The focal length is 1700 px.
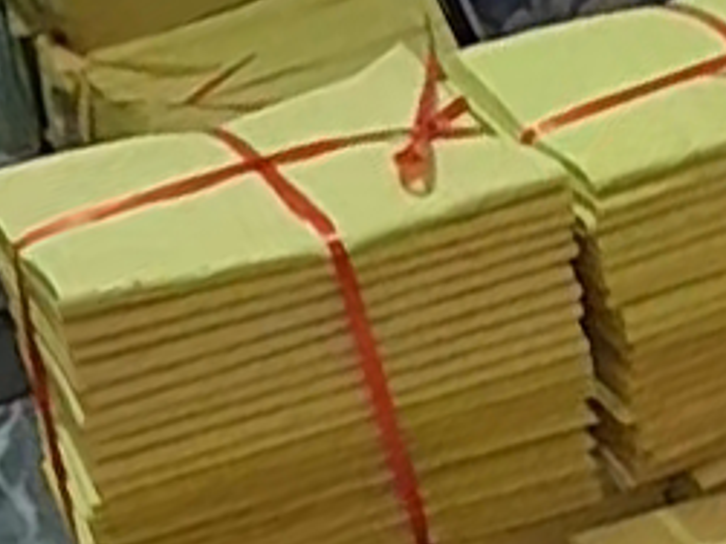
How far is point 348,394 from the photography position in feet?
1.674

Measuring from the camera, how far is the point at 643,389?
548 millimetres

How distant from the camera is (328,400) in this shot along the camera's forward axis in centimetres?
50.9

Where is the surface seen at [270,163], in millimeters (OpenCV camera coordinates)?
(-29, -34, 533)

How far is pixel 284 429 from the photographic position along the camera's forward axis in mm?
509

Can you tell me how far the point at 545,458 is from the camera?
21.40 inches

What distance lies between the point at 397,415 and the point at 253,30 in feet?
5.384

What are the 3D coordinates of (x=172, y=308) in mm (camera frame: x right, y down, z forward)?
(-53, 10, 475)

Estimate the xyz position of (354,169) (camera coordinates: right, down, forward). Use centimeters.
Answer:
(-0.2, -3.2, 53.0)

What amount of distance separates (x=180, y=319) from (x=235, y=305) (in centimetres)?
1.6

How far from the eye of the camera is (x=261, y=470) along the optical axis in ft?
1.679

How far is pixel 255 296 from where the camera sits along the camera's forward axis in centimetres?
48.4

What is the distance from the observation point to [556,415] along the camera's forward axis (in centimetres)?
53.7

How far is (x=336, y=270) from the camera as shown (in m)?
0.487
